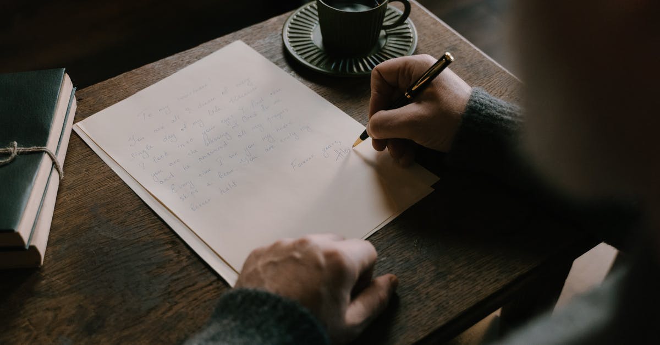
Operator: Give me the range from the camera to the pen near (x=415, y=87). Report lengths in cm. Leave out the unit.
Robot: 62.6
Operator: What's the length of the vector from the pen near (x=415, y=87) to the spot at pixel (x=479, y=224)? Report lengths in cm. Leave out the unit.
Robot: 14.0
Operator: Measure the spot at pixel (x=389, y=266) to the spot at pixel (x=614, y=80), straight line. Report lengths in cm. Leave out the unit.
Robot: 26.2
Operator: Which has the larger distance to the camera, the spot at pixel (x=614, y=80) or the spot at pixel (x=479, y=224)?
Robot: spot at pixel (x=479, y=224)
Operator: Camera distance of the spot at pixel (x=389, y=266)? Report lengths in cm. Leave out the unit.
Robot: 56.5
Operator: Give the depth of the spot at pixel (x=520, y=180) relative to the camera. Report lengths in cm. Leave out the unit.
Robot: 58.9
